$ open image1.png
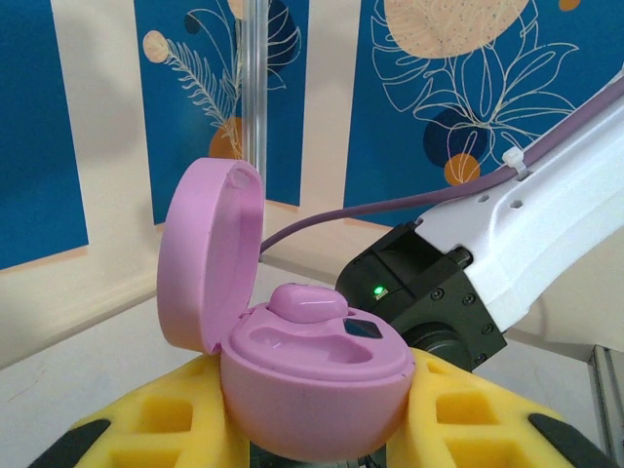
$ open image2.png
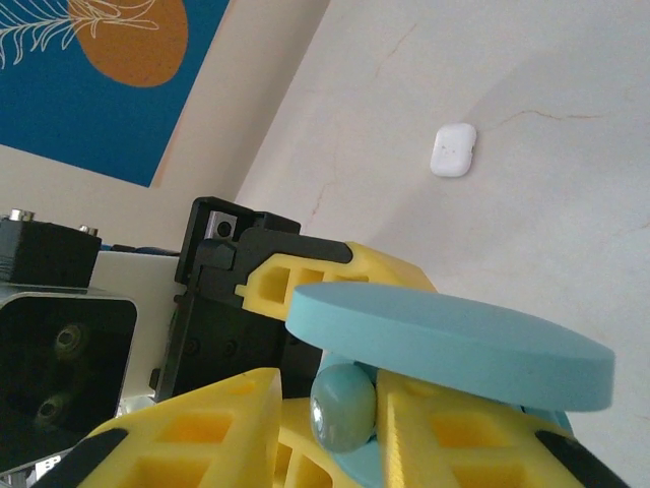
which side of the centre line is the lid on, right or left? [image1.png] left
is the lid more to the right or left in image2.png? right
